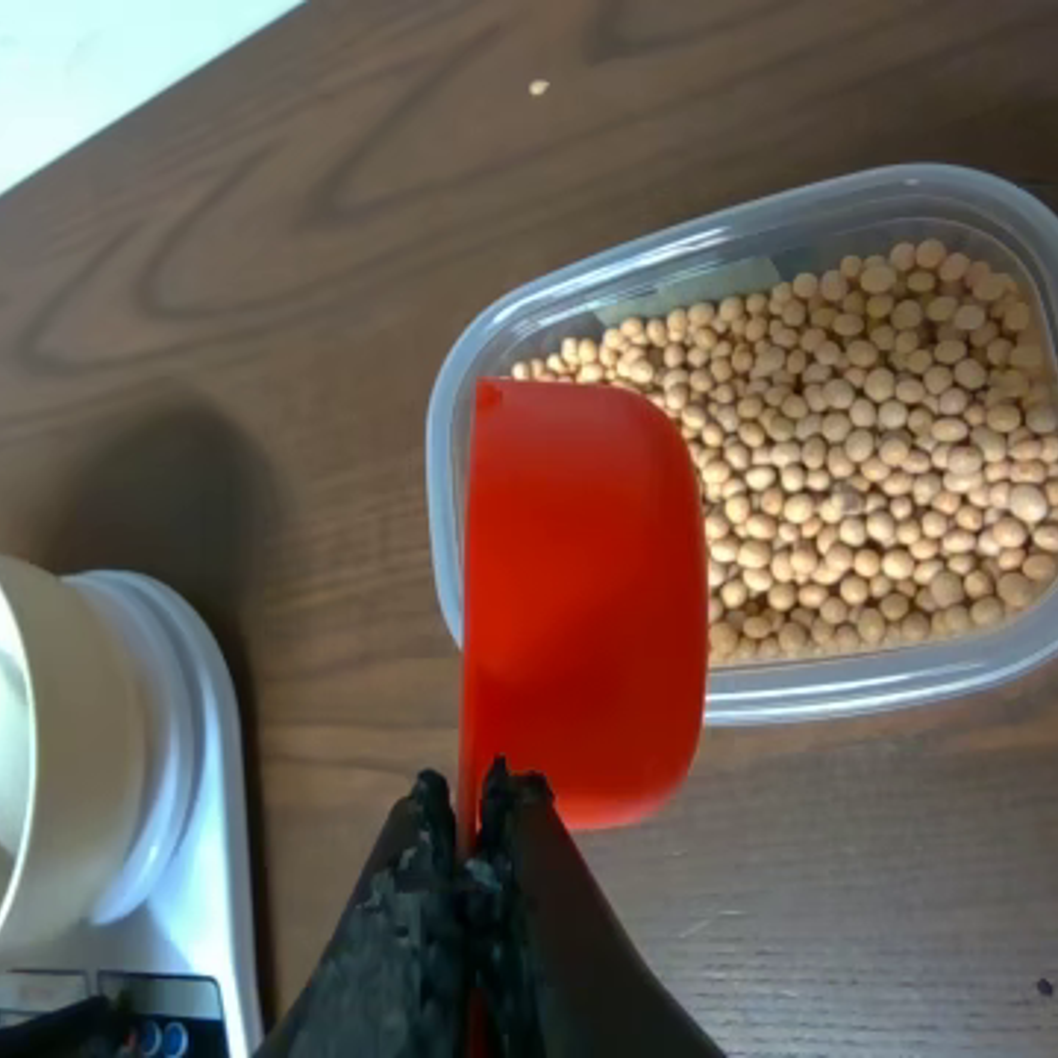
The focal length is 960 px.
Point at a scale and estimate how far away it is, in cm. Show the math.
Position in the image: (163, 950)
Endpoints: (125, 997), (199, 619)
Apparent span = √((199 - 125)² + (997 - 619)²) = 385 px
Real span ≈ 14.8 cm
Distance = focal length · real span / apparent span = 960 · 14.8 / 385 = 36.9 cm
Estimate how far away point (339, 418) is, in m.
0.38
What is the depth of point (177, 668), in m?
0.36
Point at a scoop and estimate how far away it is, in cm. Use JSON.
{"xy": [586, 548], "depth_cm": 10.0}
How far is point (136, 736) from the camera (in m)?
0.34
